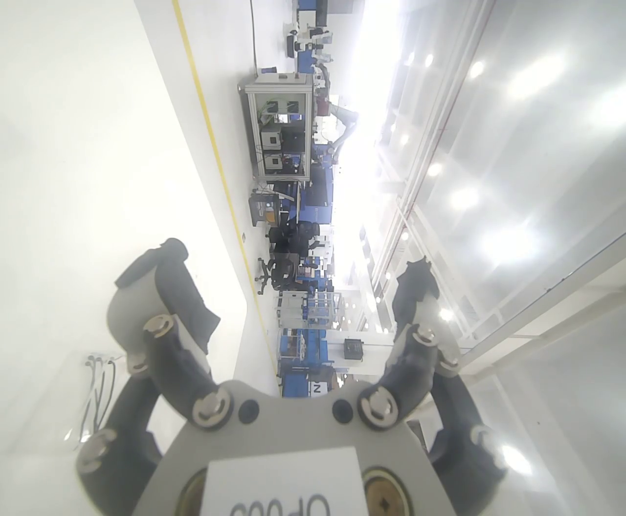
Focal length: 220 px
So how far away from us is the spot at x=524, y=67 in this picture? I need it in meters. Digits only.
3.022
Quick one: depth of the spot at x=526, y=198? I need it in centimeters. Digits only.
307.3
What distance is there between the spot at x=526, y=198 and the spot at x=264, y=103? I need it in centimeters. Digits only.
379.1
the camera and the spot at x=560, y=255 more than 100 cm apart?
Yes
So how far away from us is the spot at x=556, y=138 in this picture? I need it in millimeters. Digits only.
2648
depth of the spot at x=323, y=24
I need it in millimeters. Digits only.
5144
